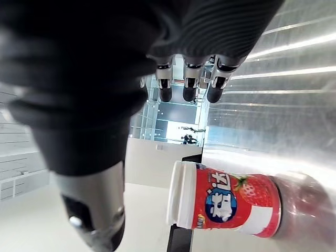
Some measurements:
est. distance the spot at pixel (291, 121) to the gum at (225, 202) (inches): 3.3
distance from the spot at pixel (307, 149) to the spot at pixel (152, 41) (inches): 4.8
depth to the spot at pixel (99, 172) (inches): 2.3
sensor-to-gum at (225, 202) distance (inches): 4.5
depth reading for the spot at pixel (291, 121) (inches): 5.1
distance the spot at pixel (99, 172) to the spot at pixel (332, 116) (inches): 5.1
